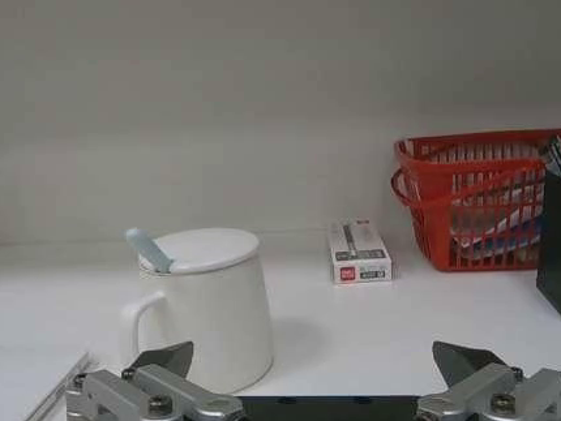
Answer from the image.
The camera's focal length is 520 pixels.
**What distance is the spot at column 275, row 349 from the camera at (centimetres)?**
39.8 centimeters.

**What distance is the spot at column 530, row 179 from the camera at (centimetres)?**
46.0 centimeters.

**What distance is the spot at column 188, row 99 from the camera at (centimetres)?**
65.8 centimeters.

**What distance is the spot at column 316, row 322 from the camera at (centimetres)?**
43.7 centimeters.

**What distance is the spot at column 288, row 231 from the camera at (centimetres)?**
68.8 centimeters.

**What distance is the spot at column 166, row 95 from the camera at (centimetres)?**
66.0 centimeters.

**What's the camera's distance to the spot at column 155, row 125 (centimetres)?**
67.2 centimeters.

